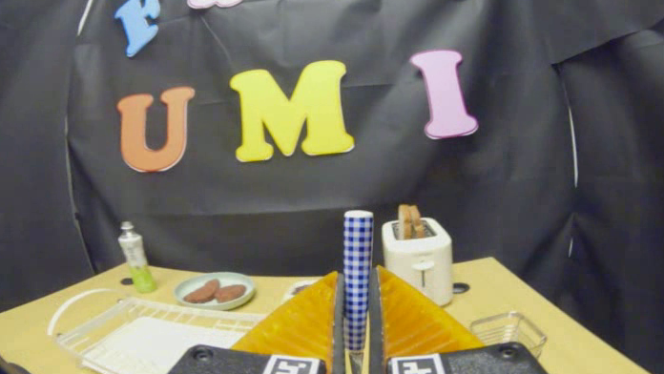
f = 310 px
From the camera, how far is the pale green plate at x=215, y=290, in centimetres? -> 66.2 centimetres
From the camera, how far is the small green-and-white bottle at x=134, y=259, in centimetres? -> 63.2 centimetres
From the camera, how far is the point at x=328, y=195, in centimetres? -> 85.9 centimetres
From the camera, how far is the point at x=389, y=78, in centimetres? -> 82.4 centimetres
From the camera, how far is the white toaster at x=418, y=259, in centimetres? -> 51.9 centimetres
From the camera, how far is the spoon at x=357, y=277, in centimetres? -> 13.2 centimetres
